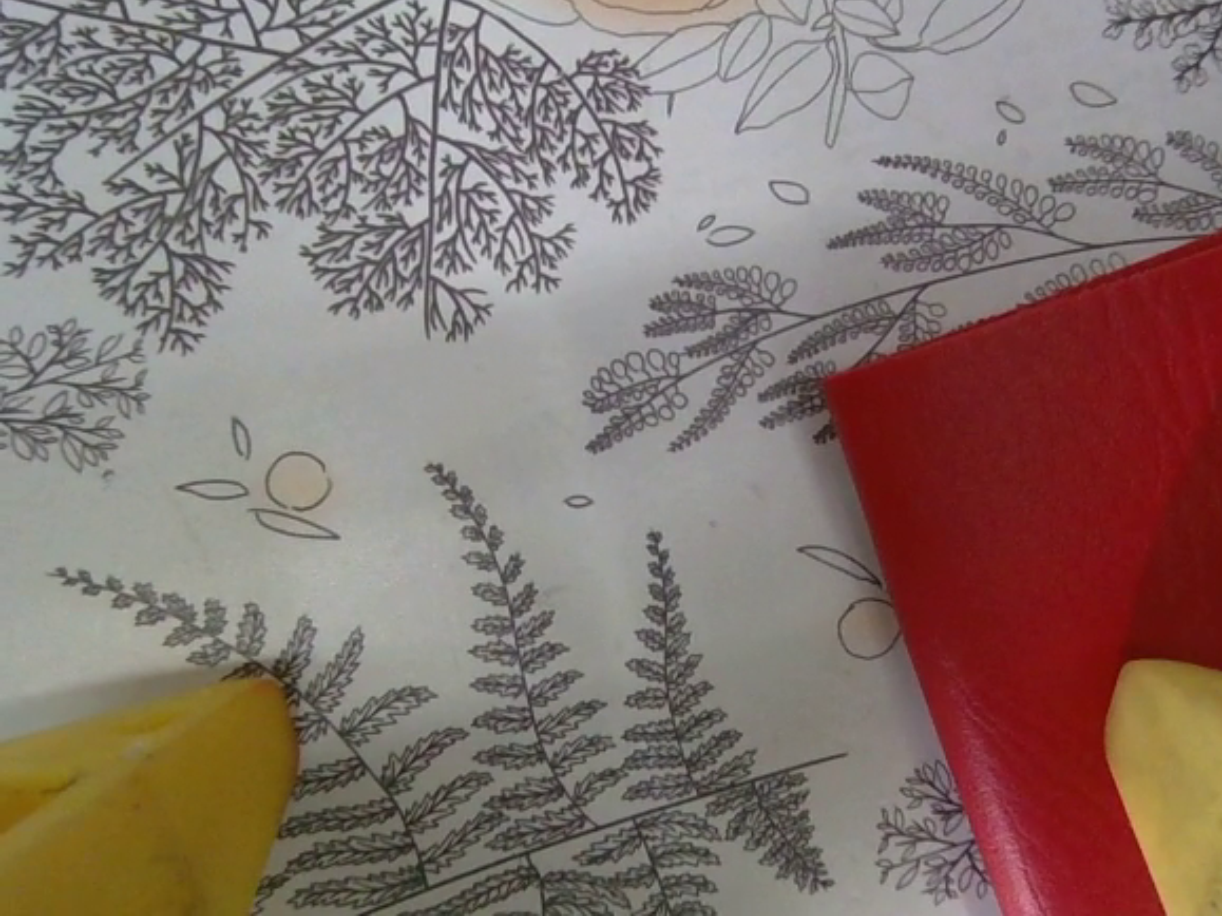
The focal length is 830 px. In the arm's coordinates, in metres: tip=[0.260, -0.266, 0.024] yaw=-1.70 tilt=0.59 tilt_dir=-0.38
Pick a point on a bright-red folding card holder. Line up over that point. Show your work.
Bright-red folding card holder: at (1104, 473)
Where the gripper would land: (686, 695)
Error right in the image ~ 0.049 m
Error up in the image ~ 0.028 m
Image right, in the arm's axes = (cos(yaw), sin(yaw)) = (cos(-1.70), sin(-1.70)) = (-0.129, -0.992)
Image up, in the arm's axes = (-sin(yaw), cos(yaw)) = (0.992, -0.129)
Move = error right * image right + error up * image up = 0.049 * (-0.129, -0.992) + 0.028 * (0.992, -0.129) = (0.021, -0.052) m
Goal = tip + move = (0.260, -0.266) + (0.021, -0.052) = (0.281, -0.318) m
Distance to move = sqrt(0.021**2 + (-0.052)**2) = 0.056 m
Already lined up (within 0.02 m)? 0.056 >= 0.02, so no
